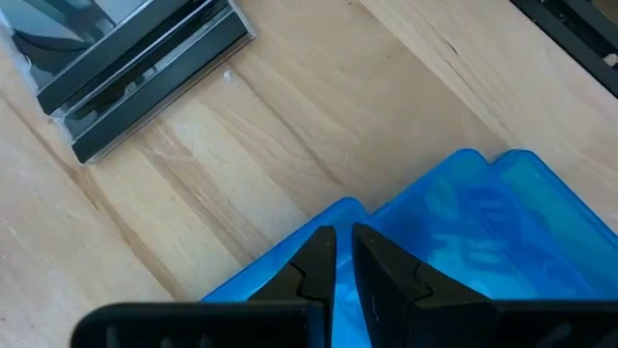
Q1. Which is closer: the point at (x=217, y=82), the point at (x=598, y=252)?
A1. The point at (x=598, y=252).

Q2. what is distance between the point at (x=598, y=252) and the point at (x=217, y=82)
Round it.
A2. ~19 centimetres.

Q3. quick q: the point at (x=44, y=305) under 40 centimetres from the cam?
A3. Yes.

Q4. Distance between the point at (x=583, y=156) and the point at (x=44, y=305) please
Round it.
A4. ~31 centimetres.

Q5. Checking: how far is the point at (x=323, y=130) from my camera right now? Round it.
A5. ~15 centimetres.

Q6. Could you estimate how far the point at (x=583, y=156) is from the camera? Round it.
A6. ~13 centimetres.

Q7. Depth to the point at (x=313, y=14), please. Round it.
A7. ~15 centimetres.

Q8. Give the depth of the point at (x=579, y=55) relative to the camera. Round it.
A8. ~13 centimetres.

